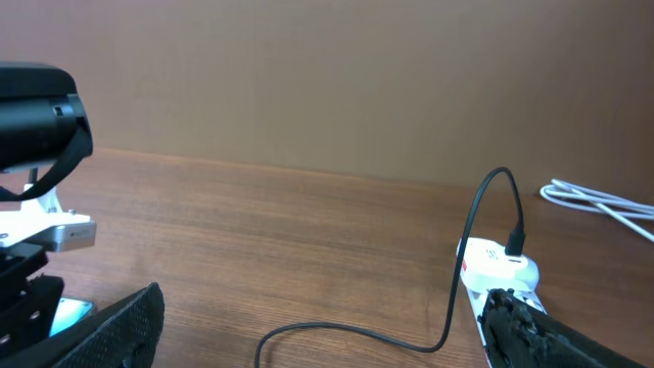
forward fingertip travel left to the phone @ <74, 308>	16.0 cm
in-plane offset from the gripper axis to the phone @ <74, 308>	23.7 cm to the left, then 16.5 cm down
